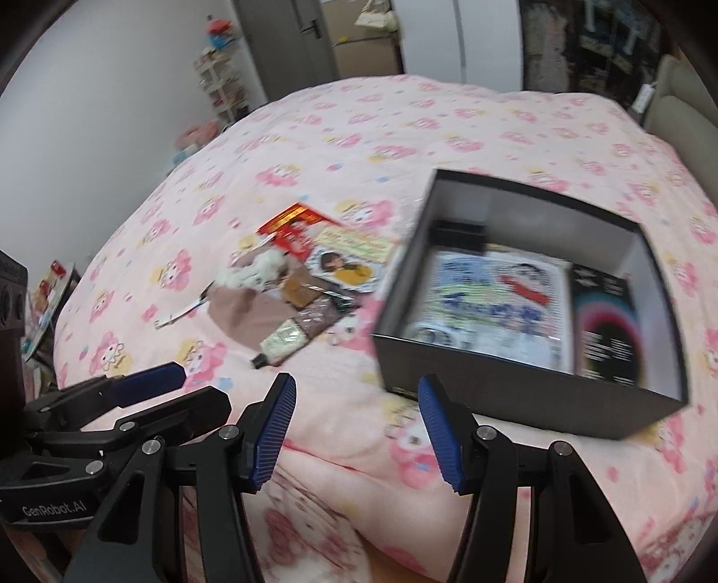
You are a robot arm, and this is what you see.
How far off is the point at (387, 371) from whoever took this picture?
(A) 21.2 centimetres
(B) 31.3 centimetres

(A) 21.2 centimetres

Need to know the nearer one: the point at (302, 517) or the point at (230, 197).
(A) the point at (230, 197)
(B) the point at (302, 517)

(B) the point at (302, 517)

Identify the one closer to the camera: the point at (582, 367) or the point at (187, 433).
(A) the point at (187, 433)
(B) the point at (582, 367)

(A) the point at (187, 433)

